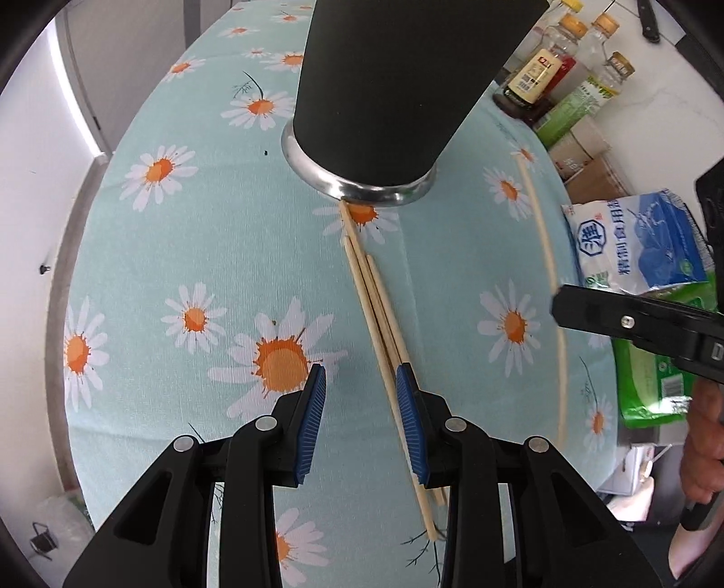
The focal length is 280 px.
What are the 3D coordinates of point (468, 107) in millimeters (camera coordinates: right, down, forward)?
(58, -107, 119)

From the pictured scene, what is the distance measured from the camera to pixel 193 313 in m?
0.128

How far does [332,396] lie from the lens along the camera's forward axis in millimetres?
136

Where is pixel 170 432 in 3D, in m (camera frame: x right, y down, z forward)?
(-0.099, 0.067, 0.107)

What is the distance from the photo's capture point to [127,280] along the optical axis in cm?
12.0

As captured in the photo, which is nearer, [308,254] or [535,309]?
[308,254]

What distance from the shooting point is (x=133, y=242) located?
4.95 inches

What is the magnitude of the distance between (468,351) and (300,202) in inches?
5.46

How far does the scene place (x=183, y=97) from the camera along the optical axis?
16.4 centimetres

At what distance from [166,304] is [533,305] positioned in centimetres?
24.9

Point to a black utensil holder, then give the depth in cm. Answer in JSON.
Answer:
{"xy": [398, 86], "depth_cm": 9.7}

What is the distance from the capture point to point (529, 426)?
0.161 m

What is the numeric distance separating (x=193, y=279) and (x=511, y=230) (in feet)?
0.768

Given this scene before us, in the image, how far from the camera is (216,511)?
9.9cm

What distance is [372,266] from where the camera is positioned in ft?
0.526

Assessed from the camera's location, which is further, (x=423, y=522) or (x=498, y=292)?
(x=498, y=292)

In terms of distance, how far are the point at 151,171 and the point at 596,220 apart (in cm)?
39.4

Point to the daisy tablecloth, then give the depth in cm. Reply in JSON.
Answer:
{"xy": [181, 253], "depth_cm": 13.4}

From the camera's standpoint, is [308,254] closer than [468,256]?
Yes
